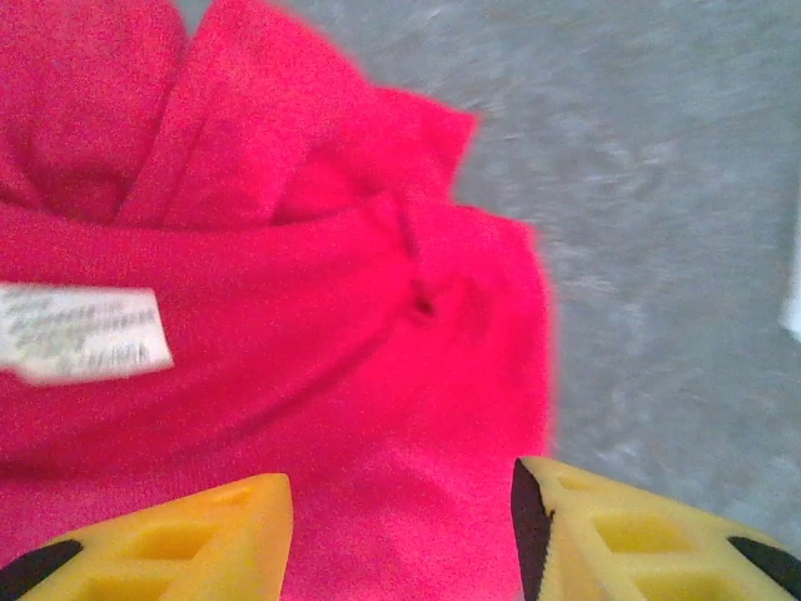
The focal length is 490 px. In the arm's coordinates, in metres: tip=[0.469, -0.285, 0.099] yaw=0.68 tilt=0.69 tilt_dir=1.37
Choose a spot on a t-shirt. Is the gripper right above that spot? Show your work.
T-shirt: at (314, 326)
Spot straight below the gripper: (294, 416)
Error right in the picture ≈ 0.007 m
Error up in the picture ≈ 0.026 m
Picture right, in the arm's axes = (cos(yaw), sin(yaw)) = (cos(0.68), sin(0.68)) = (0.778, 0.629)
Picture up, in the arm's axes = (-sin(yaw), cos(yaw)) = (-0.629, 0.778)
Move = error right × picture right + error up × picture up = 0.007 × (0.778, 0.629) + 0.026 × (-0.629, 0.778) = (-0.011, 0.025) m
New position = tip + move = (0.469, -0.285) + (-0.011, 0.025) = (0.458, -0.260) m
Length of the move = √((-0.011)² + 0.025²) = 0.027 m
Lined up (within 0.02 m)? 0.027 ≥ 0.02, so no
